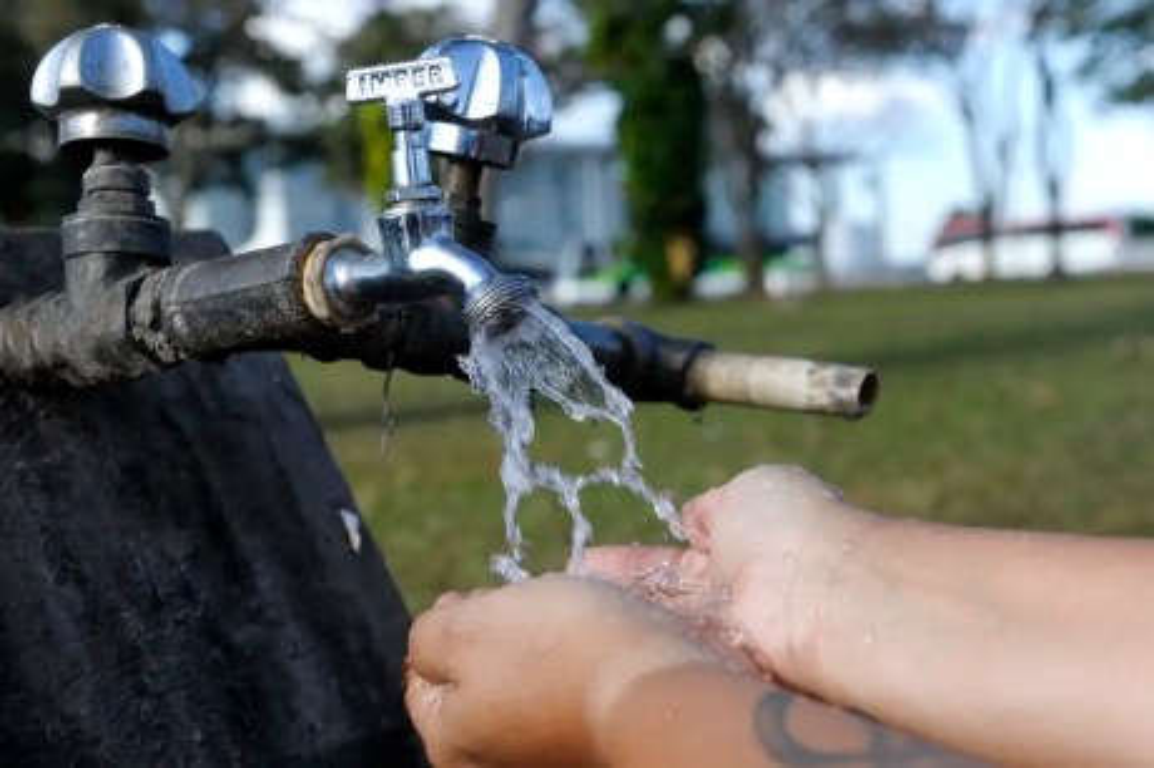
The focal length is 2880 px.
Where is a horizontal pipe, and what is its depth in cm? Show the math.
Position in the image: (781, 385)
Endpoints: (686, 375), (876, 392)
Size in the image = √((876 - 686)² + (392 - 375)²) = 191 px
Physical size ≈ 8.8 cm
Depth = focal length × physical size / size in the image = 2880 × 8.8 / 191 = 132.7 cm
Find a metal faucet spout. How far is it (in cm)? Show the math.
Position in the image: (420, 282)
Endpoints: (322, 274), (530, 289)
Size in the image = √((530 - 322)² + (289 - 274)²) = 209 px
Physical size ≈ 7.7 cm
Depth = focal length × physical size / size in the image = 2880 × 7.7 / 209 = 106.1 cm
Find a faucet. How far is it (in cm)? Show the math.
Position in the image: (415, 217)
Endpoints: (405, 64), (420, 299)
Size in the image = √((420 - 405)² + (299 - 64)²) = 235 px
Physical size ≈ 8.8 cm
Depth = focal length × physical size / size in the image = 2880 × 8.8 / 235 = 107.8 cm
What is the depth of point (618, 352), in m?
1.324
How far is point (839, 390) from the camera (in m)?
1.309
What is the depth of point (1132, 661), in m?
1.000
